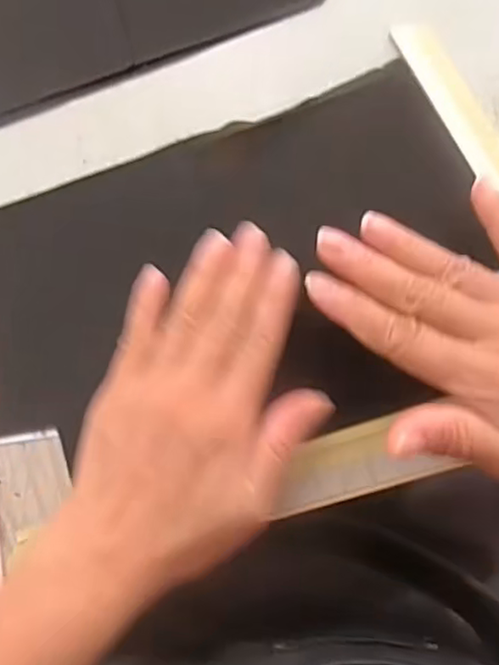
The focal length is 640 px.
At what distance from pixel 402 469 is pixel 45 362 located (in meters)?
0.194

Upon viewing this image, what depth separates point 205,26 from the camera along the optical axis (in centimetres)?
35.6

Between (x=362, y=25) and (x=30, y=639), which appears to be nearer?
(x=30, y=639)

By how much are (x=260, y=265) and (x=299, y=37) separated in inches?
5.28

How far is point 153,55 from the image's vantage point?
35.4cm

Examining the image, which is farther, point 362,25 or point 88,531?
point 362,25

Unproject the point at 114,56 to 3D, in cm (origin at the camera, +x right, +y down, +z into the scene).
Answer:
(-7.6, -15.3, 35.3)

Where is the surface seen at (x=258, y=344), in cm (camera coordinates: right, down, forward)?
(0.4, 0.6, 30.5)

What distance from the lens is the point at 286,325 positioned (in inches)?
12.16

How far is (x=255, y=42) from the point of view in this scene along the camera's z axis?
1.158 feet

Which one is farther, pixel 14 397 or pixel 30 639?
pixel 14 397

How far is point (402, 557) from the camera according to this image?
0.435m

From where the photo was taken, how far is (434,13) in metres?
0.346

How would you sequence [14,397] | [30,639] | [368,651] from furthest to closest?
[368,651]
[14,397]
[30,639]

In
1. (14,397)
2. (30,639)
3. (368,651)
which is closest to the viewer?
(30,639)

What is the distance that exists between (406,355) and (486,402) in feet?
0.123

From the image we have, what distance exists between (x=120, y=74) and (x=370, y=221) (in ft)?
0.544

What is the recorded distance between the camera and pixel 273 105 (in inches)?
13.67

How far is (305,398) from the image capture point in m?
0.295

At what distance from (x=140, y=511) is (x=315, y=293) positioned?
0.125 metres

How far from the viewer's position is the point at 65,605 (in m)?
0.260

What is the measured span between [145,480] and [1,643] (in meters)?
0.085

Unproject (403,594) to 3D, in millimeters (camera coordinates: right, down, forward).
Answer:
(99, 170, 418)
